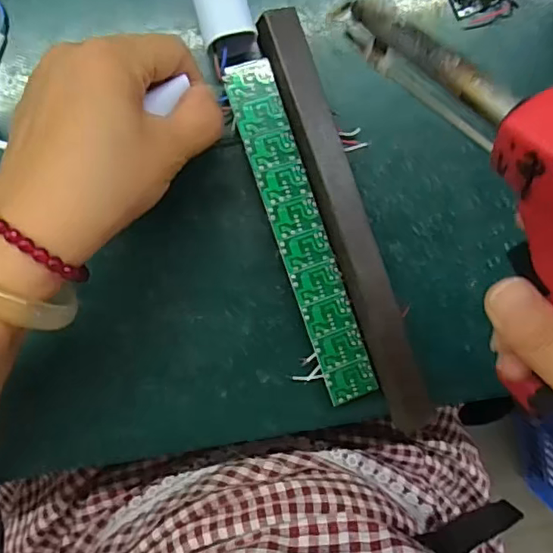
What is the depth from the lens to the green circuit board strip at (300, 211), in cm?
29.9
